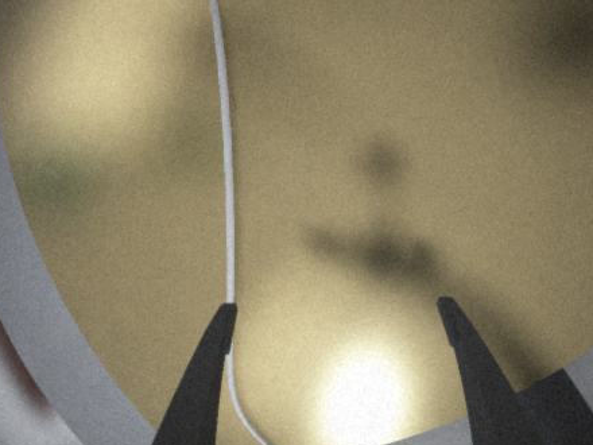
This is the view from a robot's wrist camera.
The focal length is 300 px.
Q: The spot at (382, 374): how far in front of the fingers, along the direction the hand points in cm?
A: About 1.4cm along the axis.
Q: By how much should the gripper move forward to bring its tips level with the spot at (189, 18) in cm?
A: Close to 16.2cm.
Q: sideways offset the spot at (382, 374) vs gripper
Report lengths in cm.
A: 4.1cm right or so.
